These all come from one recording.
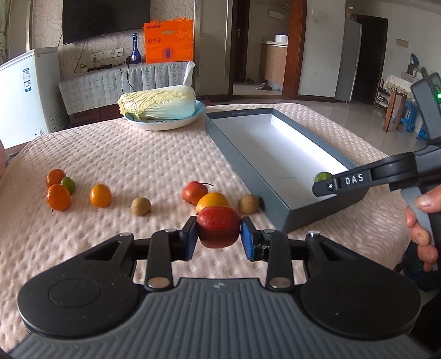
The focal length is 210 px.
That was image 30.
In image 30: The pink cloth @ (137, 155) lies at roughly 0.365 meters from the camera.
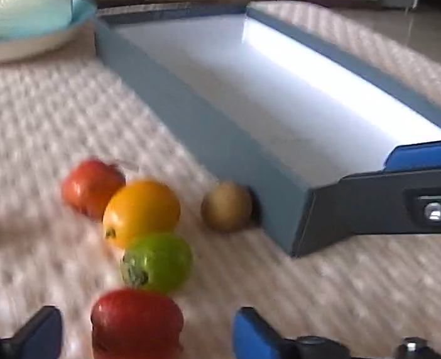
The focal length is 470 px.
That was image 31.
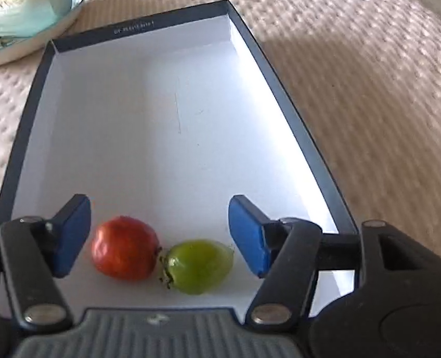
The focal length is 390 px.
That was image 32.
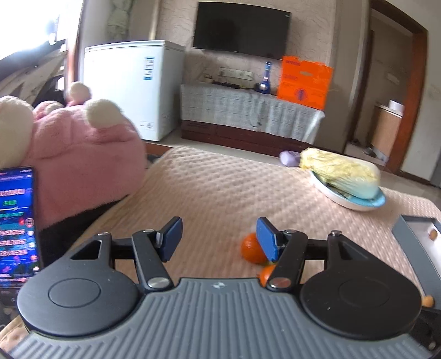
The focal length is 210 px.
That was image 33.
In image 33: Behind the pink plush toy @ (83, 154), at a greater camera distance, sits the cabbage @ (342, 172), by 0.163 meters.
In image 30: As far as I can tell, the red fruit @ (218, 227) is 0.137 meters from the camera.
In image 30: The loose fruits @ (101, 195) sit 0.241 meters from the camera.
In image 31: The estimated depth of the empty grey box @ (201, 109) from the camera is 0.285 meters.
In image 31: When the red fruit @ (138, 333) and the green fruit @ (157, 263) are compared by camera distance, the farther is the green fruit.
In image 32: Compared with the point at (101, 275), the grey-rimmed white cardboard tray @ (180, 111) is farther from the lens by 0.087 meters.
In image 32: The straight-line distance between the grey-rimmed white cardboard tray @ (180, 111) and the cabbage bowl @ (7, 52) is 0.220 meters.
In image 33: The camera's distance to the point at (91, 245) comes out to 0.082 meters.
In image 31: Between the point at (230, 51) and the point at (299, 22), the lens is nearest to the point at (230, 51).
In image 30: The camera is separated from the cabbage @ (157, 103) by 0.452 meters.
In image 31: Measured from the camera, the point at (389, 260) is 0.240 meters away.
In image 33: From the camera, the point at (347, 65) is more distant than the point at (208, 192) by 1.253 meters.
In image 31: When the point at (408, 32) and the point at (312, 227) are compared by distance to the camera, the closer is the point at (312, 227).
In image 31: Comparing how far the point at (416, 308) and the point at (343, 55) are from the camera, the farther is the point at (343, 55).
